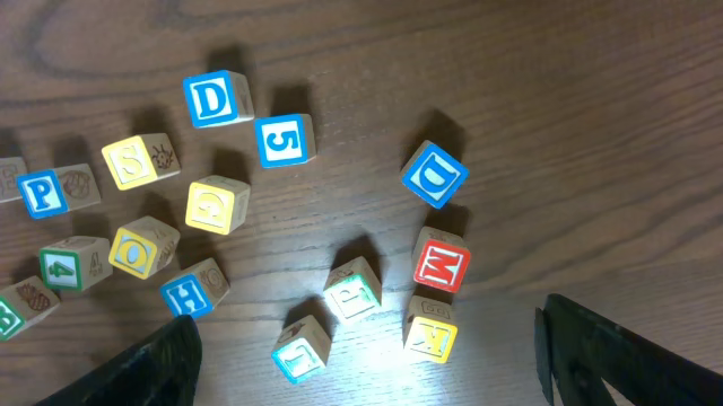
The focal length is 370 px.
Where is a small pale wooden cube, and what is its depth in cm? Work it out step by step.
Location: (353, 288)
Endpoints: (338, 267), (367, 316)
Apparent size = sqrt((367 - 338)^2 + (316 - 267)^2) = 57 px
Real size ≈ 4.0 cm
Distance = focal length * real size / apparent size = 370 * 4.0 / 57 = 26.0 cm
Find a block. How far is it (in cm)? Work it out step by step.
Location: (435, 174)
Endpoints: (412, 158), (454, 191)
Apparent size = sqrt((454 - 412)^2 + (191 - 158)^2) = 53 px
Real size ≈ 3.3 cm
Distance = focal length * real size / apparent size = 370 * 3.3 / 53 = 23.0 cm
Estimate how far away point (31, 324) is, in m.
0.29
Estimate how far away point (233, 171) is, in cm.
26.3
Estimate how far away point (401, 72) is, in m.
0.24
